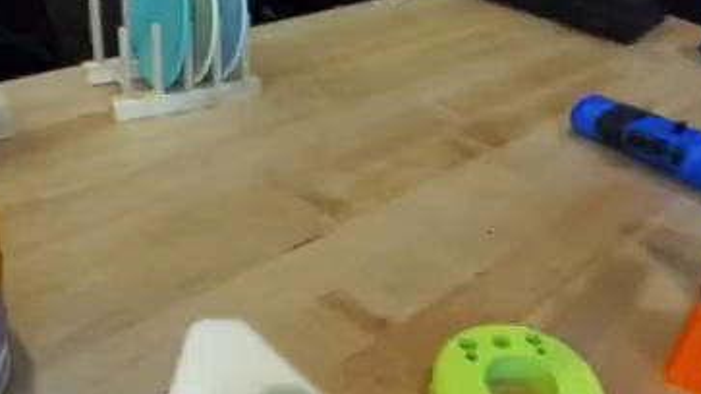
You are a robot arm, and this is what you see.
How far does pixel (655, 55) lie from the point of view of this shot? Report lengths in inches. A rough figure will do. About 32 inches.
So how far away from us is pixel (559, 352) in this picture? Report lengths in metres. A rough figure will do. Around 0.37 metres.
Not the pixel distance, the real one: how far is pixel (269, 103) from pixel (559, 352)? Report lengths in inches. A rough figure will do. Roughly 14 inches in a straight line.
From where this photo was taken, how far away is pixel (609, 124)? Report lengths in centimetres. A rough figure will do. Pixel (609, 124) sits about 60 centimetres away.
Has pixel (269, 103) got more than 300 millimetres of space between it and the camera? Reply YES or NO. YES.
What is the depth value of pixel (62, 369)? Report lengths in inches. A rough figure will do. Looks like 14 inches.
